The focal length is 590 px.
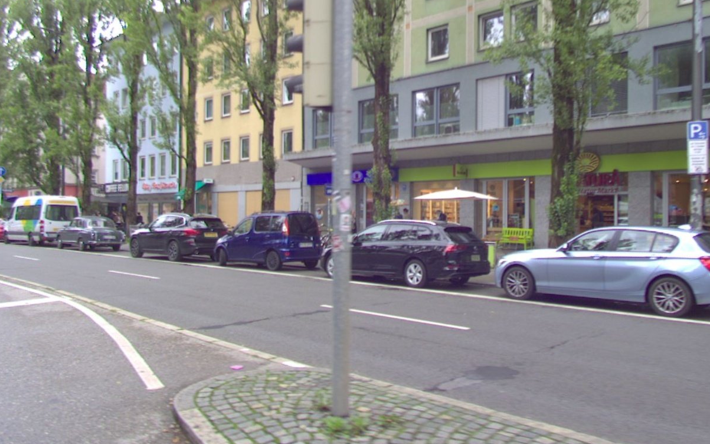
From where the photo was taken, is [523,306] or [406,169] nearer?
[523,306]

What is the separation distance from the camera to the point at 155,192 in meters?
46.5

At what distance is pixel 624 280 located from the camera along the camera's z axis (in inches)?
376

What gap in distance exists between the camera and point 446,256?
12.4 meters

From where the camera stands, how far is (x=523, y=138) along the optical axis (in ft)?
69.3

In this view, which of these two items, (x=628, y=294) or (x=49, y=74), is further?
(x=49, y=74)

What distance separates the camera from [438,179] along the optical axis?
26.2m

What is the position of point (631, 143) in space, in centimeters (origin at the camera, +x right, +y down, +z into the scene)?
(964, -264, 1995)

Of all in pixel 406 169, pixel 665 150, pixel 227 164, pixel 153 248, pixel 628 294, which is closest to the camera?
pixel 628 294

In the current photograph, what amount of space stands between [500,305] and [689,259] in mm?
3112

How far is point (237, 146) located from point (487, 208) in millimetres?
19394

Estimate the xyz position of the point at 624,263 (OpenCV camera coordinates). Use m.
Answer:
(4.49, 0.66, 9.58)

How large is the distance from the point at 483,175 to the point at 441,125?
3.39 metres

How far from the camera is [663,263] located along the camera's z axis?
30.3 feet

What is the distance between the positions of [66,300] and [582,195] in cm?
1257

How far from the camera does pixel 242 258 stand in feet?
59.4

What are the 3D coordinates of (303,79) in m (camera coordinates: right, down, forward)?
(-0.35, -0.94, 4.00)

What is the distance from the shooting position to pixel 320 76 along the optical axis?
12.9ft

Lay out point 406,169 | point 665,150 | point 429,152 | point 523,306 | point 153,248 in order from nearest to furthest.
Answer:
1. point 523,306
2. point 665,150
3. point 153,248
4. point 429,152
5. point 406,169

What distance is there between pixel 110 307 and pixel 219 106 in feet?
104

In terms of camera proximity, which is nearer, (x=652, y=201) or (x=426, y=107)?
(x=652, y=201)

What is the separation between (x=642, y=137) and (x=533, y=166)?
173 inches

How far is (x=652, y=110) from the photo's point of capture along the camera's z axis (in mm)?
19395
